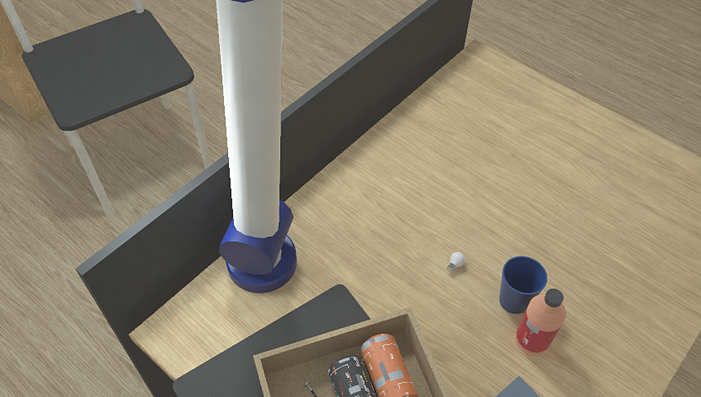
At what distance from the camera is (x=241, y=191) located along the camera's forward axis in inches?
44.08

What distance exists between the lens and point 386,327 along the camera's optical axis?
49.08 inches

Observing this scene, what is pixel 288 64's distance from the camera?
2809mm

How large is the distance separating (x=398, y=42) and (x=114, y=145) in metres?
1.403

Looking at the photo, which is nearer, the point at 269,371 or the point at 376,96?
the point at 269,371

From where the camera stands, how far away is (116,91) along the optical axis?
2.047 m

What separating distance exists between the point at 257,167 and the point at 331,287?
0.384 meters

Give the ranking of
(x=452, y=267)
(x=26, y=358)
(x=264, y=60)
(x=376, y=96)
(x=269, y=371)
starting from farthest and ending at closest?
(x=26, y=358) → (x=376, y=96) → (x=452, y=267) → (x=269, y=371) → (x=264, y=60)

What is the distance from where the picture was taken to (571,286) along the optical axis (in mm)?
1357

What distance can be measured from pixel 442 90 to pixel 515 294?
25.52 inches

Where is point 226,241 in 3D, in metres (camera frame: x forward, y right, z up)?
(1.232, -0.230, -0.080)

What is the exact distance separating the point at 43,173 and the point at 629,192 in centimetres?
199.0

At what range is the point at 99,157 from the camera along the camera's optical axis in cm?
248.9

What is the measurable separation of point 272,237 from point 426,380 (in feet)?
1.273

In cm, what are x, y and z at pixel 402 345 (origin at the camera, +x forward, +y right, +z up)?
(127.0, 10.0, -28.0)

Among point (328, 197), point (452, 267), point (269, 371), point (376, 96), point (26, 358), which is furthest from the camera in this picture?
point (26, 358)

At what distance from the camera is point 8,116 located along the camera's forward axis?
2613mm

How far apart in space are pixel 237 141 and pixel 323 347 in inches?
17.07

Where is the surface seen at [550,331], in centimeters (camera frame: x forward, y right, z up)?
(118.2, 35.6, -23.5)

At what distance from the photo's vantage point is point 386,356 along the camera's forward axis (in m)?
1.185

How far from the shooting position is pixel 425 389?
3.993ft

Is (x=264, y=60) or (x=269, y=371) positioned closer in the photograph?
(x=264, y=60)

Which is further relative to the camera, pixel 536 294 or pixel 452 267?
pixel 452 267
